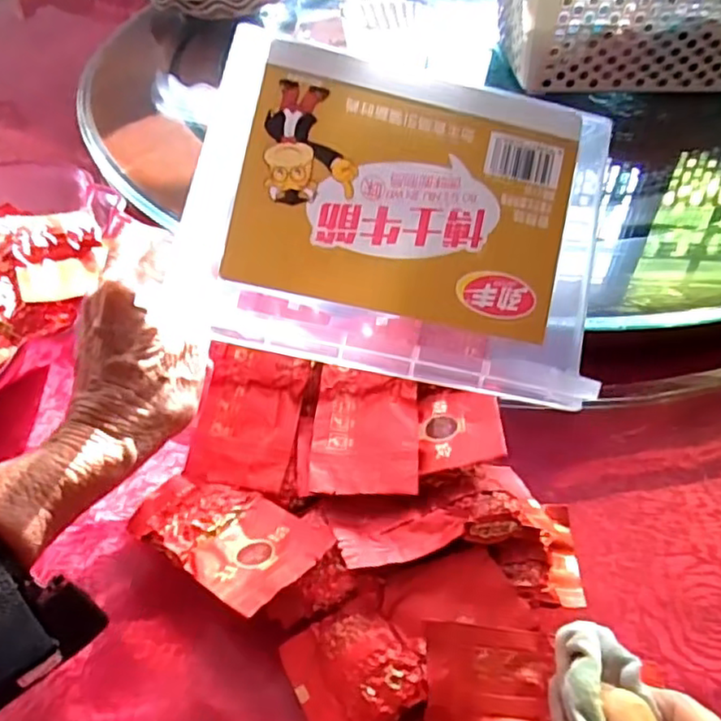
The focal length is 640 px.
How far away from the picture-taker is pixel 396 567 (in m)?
0.316

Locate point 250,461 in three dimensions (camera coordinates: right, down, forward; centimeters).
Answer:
(-6.2, 5.7, 36.1)

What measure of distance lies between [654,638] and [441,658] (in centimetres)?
11.7

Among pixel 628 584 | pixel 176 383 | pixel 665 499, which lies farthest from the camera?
pixel 665 499

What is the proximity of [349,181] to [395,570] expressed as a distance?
186mm

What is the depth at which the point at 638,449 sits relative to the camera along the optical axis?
1.279 feet

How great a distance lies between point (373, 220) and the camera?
263 millimetres

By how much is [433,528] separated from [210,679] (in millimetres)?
129

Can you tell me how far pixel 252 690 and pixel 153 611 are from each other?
6.7 cm

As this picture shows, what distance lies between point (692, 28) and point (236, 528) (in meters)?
0.552

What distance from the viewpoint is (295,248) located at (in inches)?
10.18

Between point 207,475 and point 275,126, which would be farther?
point 207,475

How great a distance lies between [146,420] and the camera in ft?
0.924

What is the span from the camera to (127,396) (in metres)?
0.279

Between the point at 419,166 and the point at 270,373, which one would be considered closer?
the point at 419,166

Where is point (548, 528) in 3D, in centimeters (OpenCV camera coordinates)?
(9.7, 8.7, 33.3)

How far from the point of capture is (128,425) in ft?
0.911

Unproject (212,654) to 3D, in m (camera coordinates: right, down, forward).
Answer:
(-0.072, 0.144, 0.314)

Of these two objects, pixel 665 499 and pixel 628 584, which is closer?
pixel 628 584

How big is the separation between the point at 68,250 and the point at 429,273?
10.73 inches

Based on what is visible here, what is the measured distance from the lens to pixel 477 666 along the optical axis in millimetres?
292

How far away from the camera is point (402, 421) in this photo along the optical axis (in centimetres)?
34.7

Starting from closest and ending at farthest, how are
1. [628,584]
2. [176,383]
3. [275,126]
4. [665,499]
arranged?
[275,126]
[176,383]
[628,584]
[665,499]
